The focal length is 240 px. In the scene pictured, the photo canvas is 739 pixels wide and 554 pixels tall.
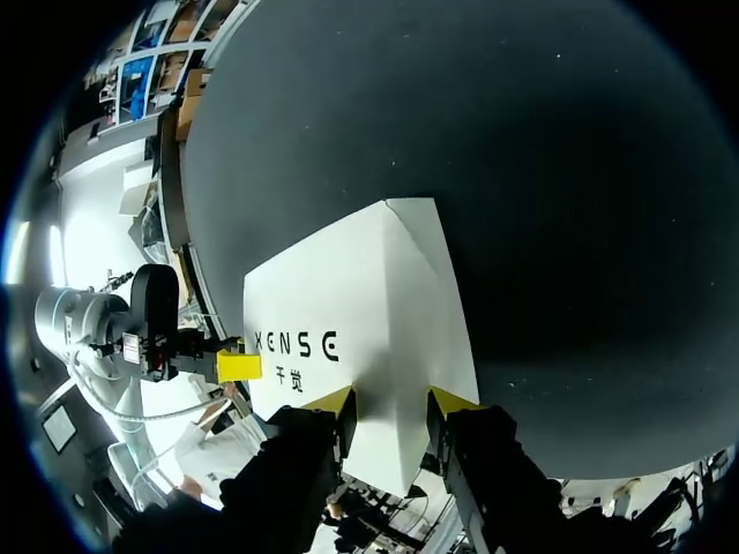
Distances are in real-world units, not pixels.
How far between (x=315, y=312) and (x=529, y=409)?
15.1 centimetres

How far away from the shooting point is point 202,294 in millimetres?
1038

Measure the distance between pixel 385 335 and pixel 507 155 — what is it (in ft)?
0.333

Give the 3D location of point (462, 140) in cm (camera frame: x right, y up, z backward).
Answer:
(3.8, 7.8, -10.0)

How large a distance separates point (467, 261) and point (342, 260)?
0.216 feet

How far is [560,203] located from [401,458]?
140mm

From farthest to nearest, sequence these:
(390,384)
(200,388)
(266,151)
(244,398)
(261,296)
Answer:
1. (200,388)
2. (244,398)
3. (266,151)
4. (261,296)
5. (390,384)

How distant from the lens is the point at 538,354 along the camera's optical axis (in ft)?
0.383

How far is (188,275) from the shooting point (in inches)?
38.86

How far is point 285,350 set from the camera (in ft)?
0.496

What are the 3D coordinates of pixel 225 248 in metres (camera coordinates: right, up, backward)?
(-0.286, 0.083, -0.357)

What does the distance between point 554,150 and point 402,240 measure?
0.086 m

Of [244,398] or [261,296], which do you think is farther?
[244,398]

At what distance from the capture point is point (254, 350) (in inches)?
7.51

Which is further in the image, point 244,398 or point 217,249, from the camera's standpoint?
point 244,398

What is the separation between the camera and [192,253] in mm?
985

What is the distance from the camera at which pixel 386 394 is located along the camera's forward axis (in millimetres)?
98

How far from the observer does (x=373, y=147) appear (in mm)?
131

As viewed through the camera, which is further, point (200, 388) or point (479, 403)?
point (200, 388)

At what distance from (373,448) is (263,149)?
0.277m

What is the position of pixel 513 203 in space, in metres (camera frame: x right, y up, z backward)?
(0.061, 0.044, -0.099)

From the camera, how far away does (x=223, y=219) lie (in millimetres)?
325

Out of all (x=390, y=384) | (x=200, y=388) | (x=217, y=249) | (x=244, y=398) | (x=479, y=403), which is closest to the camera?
(x=390, y=384)
